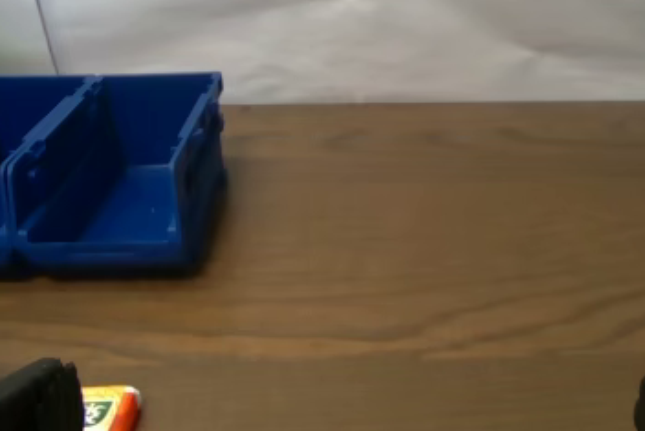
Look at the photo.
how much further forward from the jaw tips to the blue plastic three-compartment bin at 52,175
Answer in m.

0.259 metres.

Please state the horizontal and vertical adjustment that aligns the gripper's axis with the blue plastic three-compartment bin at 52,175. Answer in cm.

20.4 centimetres to the left, 10.2 centimetres down.

